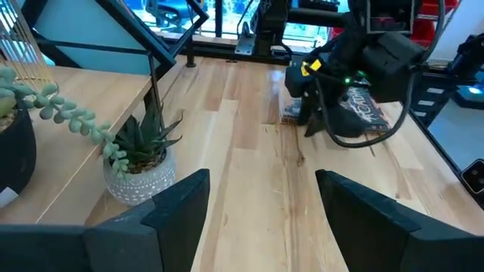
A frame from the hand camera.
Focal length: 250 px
Current distance from fingertips to the white pot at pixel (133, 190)? (Unit: mm) Tell me briefly. 266 mm from the fingertips.
